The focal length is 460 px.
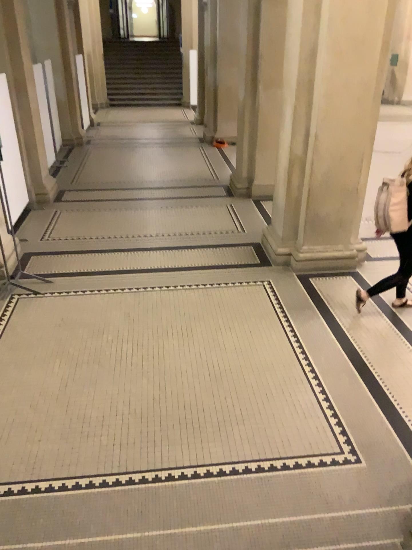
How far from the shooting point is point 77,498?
2641 millimetres

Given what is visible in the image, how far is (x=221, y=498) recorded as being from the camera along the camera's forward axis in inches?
104

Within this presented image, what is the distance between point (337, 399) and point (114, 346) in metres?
1.88

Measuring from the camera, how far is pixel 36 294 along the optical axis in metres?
4.63

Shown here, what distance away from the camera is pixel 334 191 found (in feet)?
16.1

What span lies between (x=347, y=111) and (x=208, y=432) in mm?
3331

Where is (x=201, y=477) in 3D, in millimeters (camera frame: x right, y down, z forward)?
(-21, 1266, 2781)

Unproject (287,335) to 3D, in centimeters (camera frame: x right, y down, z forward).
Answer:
(74, 59, 407)

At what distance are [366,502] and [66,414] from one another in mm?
2023

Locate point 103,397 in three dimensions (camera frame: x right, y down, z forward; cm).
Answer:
(-76, 95, 338)

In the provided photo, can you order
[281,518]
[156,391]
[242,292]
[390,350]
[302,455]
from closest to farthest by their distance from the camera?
[281,518] → [302,455] → [156,391] → [390,350] → [242,292]

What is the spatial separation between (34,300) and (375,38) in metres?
4.07

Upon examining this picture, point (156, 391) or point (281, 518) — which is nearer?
point (281, 518)

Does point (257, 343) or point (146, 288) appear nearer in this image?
point (257, 343)

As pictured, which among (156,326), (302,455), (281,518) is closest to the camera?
(281,518)

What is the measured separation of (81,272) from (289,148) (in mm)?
2580

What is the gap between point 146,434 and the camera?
3.06 meters

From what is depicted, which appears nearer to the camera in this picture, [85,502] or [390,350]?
[85,502]

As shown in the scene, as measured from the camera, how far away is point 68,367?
370 centimetres

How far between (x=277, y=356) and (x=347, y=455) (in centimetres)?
105

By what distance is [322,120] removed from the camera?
459cm

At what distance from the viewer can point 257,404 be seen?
3.32 m

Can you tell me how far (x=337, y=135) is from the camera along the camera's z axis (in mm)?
4637
